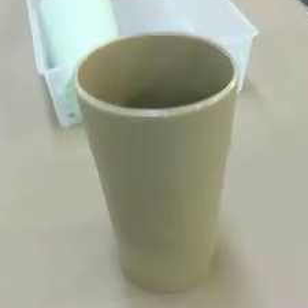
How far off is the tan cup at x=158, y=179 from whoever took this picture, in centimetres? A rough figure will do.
Maybe 25 centimetres.
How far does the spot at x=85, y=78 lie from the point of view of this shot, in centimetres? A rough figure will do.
It's roughly 26 centimetres from the lens.
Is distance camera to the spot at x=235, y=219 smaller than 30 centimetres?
No.
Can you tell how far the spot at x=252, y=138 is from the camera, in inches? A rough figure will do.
18 inches.
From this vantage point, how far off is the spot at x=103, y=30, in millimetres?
Roughly 488 millimetres from the viewpoint.
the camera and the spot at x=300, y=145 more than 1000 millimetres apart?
No.
